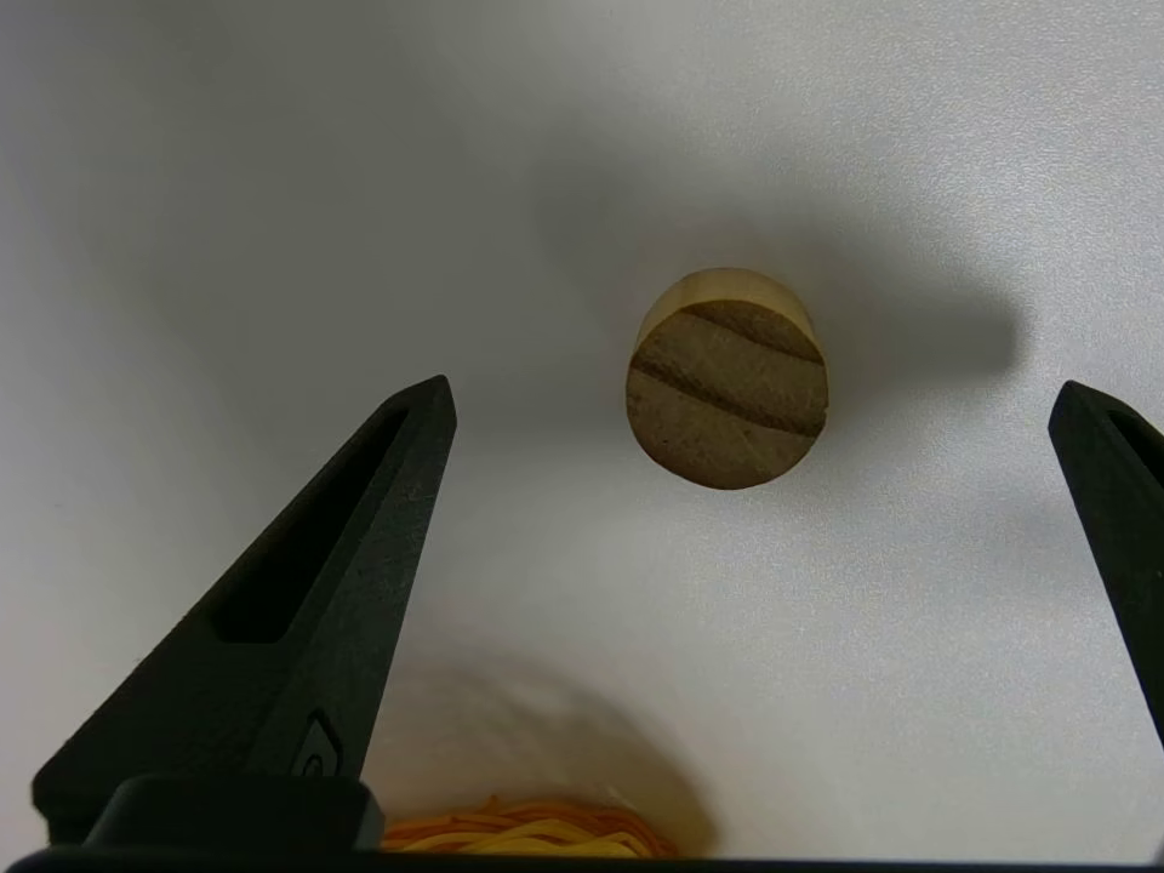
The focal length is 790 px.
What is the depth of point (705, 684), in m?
0.174
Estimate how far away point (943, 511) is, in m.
0.153
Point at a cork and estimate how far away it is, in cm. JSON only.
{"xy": [726, 371], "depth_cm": 12.1}
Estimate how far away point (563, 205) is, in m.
0.135
